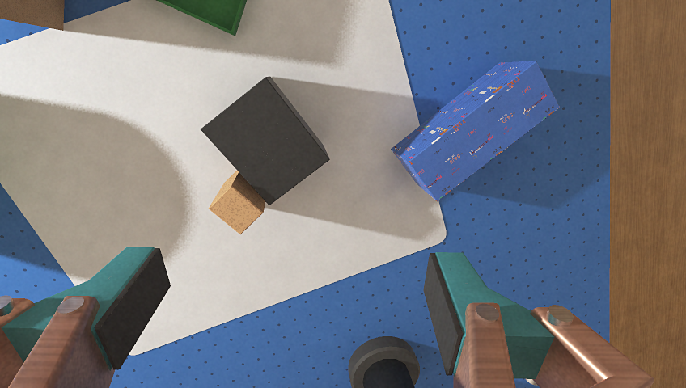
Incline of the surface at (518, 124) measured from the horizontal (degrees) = 0
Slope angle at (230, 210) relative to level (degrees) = 0
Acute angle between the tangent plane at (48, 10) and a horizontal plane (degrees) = 90
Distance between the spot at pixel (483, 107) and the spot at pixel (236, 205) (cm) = 23
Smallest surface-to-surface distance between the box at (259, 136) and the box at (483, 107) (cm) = 7
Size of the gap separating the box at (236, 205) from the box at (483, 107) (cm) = 13
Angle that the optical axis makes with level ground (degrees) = 70
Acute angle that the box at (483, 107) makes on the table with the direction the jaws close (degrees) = 39
